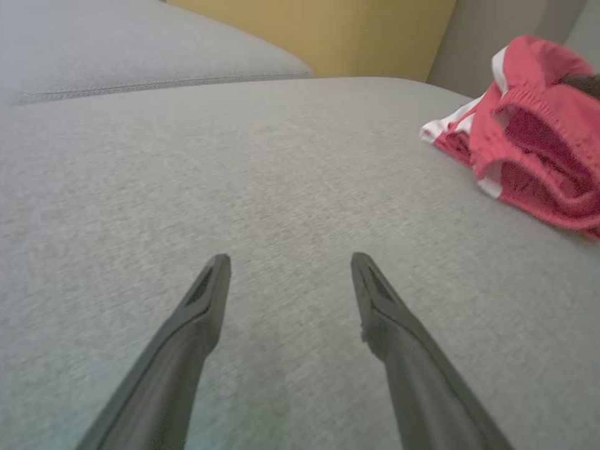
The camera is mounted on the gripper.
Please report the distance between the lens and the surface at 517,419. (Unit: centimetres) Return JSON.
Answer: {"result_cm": 11.2}
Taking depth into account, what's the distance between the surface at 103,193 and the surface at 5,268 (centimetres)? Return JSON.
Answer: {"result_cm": 5.6}
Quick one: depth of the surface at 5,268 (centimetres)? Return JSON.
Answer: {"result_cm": 11.3}
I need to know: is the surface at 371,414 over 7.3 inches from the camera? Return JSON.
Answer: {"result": false}
